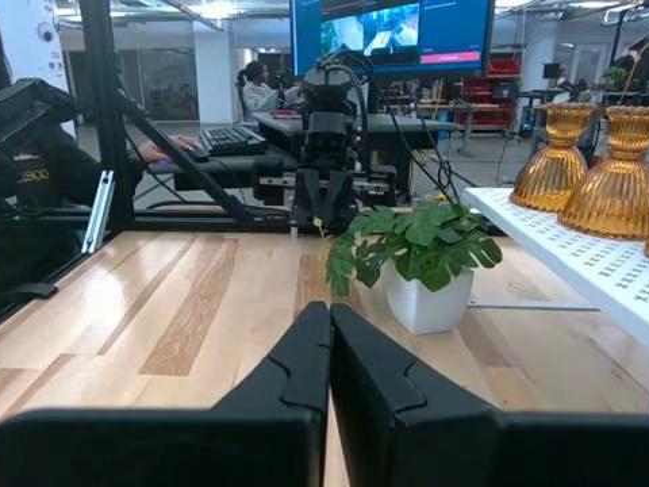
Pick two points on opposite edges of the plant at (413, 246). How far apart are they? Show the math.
True size ≈ 15.7 cm
Opposite edges: (330, 251), (495, 243)
Apparent size = √((495 − 330)² + (251 − 243)²) = 165 px
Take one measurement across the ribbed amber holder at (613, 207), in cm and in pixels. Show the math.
True size ≈ 9.6 cm
Opposite edges: (610, 236), (616, 107)
Apparent size = √((616 − 610)² + (236 − 107)²) = 129 px
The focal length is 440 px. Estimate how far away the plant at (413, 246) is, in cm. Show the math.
Depth = focal length × true size ÷ apparent size = 440 × 15.7 ÷ 165 = 41.9 cm
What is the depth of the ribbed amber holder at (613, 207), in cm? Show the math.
Depth = focal length × true size ÷ apparent size = 440 × 9.6 ÷ 129 = 32.7 cm
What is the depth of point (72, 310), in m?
0.507
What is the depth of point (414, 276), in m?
0.403
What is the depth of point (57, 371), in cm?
39.8
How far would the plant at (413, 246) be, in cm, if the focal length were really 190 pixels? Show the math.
Depth = focal length × true size ÷ apparent size = 190 × 15.7 ÷ 165 = 18.1 cm
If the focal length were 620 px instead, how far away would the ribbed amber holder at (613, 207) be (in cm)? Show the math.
Depth = focal length × true size ÷ apparent size = 620 × 9.6 ÷ 129 = 46.1 cm
